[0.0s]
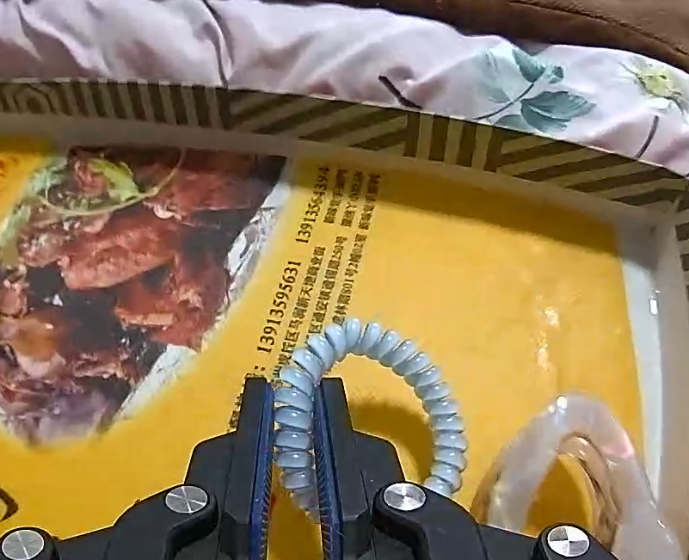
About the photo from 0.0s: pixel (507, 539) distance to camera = 3.1 inches
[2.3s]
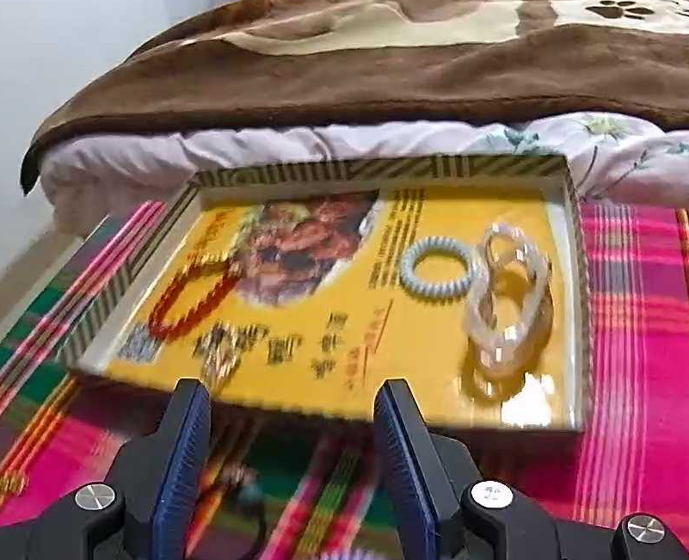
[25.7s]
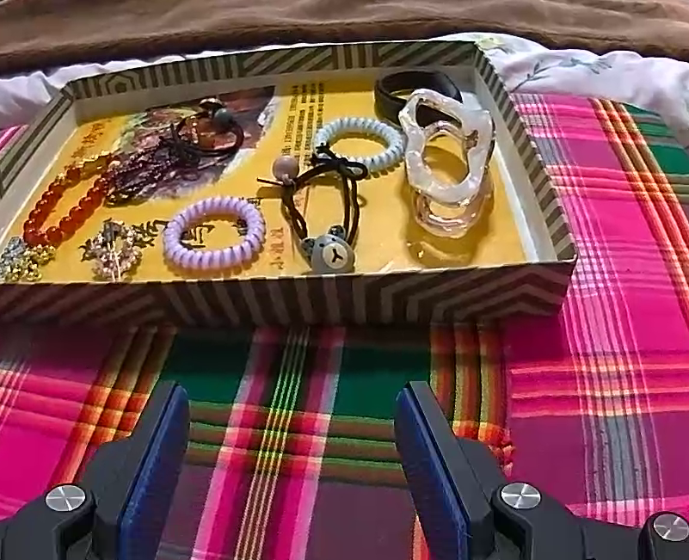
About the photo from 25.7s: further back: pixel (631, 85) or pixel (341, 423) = pixel (631, 85)
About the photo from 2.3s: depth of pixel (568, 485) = 9.0 inches
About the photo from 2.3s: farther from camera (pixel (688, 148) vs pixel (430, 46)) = pixel (430, 46)
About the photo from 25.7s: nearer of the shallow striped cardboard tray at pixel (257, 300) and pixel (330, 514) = pixel (330, 514)
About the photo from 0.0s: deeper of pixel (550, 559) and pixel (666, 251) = pixel (666, 251)
